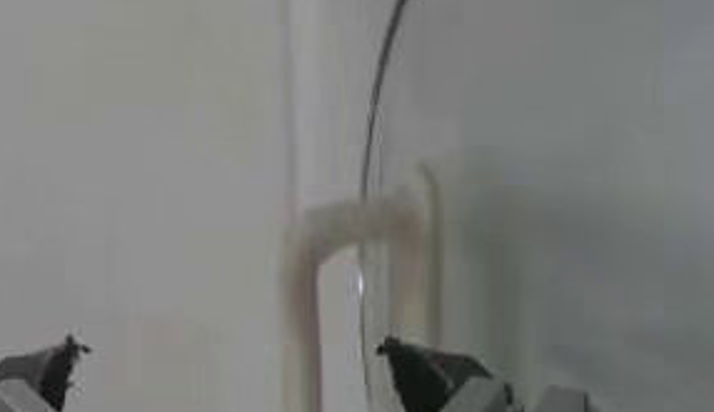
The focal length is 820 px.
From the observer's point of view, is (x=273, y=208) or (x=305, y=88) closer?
(x=305, y=88)

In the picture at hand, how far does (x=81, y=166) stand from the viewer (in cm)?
55.2

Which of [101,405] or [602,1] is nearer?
[602,1]

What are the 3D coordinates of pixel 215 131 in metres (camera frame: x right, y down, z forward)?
(-0.101, -0.053, 0.581)

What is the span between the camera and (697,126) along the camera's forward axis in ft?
0.60

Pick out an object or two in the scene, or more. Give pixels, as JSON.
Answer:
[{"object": "handle", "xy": [343, 235]}]

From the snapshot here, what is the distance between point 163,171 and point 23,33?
5.39 inches

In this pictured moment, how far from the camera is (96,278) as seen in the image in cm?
56.3

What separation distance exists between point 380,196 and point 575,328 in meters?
0.15

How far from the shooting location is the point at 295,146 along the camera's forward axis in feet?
1.85

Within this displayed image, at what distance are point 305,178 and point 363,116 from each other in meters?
0.14

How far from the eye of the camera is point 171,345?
58.6cm

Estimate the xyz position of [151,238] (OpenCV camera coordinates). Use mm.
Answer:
(-147, 23, 573)

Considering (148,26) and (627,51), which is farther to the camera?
(148,26)

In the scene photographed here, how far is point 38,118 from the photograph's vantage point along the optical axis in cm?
54.0

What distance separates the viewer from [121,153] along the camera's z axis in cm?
56.0

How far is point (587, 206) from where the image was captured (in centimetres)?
22.3

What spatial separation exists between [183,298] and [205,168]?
95mm
